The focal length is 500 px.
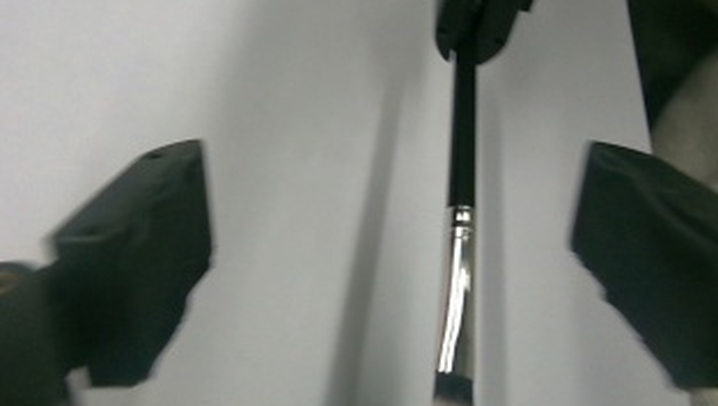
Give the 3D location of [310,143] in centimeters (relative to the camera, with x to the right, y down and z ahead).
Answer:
(-1.9, -2.4, 19.5)

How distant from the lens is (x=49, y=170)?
17.9 centimetres

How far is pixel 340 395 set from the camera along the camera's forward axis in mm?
155

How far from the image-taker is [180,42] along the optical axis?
0.696 ft

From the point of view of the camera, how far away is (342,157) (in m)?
0.194

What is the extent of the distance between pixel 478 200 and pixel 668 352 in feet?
0.376

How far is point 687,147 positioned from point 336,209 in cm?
18.8

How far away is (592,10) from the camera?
24.5 cm

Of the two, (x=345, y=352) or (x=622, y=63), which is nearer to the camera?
(x=345, y=352)

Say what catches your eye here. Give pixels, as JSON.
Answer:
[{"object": "brush", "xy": [455, 297]}]

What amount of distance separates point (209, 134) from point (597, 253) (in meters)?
0.147

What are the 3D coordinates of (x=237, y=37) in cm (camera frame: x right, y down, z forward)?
(-5.3, -7.3, 21.6)

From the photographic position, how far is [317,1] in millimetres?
231

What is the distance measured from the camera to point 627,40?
237 millimetres

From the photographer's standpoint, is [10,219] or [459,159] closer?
[459,159]

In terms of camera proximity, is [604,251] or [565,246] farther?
[565,246]

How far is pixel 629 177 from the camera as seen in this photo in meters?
0.085

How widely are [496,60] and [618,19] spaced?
0.074m
